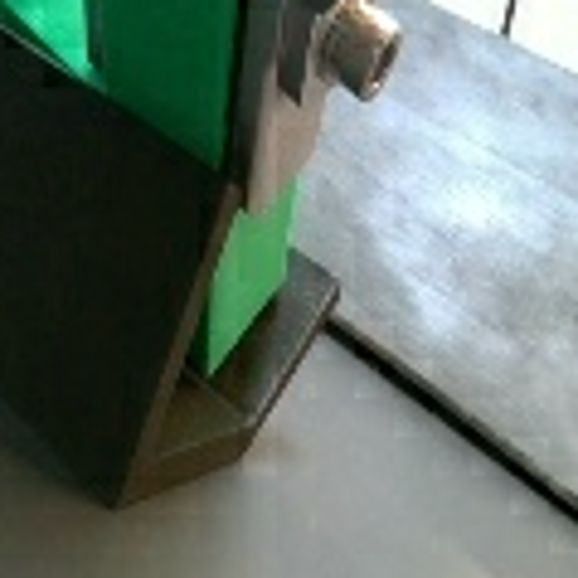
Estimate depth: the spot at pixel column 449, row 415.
0.350 m.
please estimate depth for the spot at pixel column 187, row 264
0.130 m.
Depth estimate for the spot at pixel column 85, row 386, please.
0.137 m.
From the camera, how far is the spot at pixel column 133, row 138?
0.133 m.
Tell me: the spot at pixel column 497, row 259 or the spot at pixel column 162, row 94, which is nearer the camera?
The spot at pixel column 162, row 94.
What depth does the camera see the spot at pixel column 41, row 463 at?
0.133 m.
